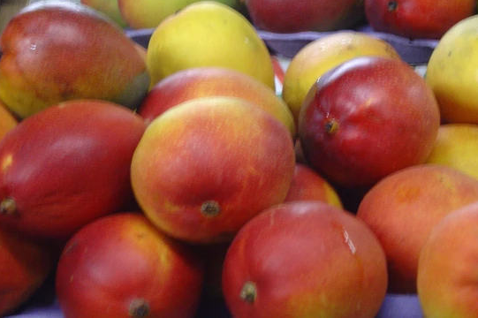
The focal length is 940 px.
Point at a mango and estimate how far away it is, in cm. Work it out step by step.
Position in the image: (212, 168)
Edge pixels: (136, 200), (290, 134)
Apparent span = sqrt((290 - 136)**2 + (200 - 134)**2) = 168 px
Physical span ~ 9.0 cm
Depth = focal length * physical span / apparent span = 940 * 9.0 / 168 = 50.4 cm
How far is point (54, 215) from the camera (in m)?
0.518
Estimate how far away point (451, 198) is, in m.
0.527
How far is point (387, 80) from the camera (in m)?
0.559
